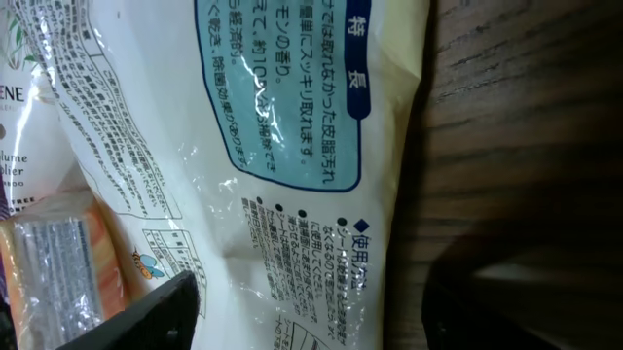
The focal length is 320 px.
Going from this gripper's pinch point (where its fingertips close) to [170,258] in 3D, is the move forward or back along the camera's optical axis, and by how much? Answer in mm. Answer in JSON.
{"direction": "forward", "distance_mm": 21}

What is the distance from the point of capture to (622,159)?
6.3cm

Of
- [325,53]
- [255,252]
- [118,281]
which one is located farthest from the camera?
[118,281]

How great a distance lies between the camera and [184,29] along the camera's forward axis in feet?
0.215

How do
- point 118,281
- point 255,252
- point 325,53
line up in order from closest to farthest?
point 325,53, point 255,252, point 118,281

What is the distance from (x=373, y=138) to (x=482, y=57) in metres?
0.032

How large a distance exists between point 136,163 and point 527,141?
0.105 metres

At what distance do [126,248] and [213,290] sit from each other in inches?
1.70

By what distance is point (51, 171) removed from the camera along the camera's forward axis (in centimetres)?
13.9

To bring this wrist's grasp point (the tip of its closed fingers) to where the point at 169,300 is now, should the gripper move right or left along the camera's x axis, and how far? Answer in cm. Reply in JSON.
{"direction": "left", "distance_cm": 3.4}

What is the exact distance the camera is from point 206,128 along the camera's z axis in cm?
7.5

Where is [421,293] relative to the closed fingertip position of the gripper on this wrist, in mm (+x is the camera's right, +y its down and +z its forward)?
(36, 3, 4)

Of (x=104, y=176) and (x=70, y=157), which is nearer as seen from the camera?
(x=104, y=176)

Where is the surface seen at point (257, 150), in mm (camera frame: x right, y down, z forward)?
(-11, -5, 71)

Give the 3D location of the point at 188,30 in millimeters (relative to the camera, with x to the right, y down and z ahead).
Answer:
(-25, -30, 65)

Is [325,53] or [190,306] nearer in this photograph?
[325,53]

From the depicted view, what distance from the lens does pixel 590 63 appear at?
2.39 inches

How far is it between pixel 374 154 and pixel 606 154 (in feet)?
0.155

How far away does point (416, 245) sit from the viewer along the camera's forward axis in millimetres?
94

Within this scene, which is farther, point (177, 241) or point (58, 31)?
point (177, 241)

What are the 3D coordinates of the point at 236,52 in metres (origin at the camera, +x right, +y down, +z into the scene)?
(-0.015, -0.025, 0.063)

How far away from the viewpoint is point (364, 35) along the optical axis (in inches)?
2.45

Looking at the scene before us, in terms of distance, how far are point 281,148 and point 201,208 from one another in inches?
1.55

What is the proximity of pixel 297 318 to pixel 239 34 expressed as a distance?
77 mm

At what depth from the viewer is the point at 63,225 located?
11.1 centimetres

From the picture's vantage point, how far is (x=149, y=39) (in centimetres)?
7.0

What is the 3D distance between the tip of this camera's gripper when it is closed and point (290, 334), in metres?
0.016
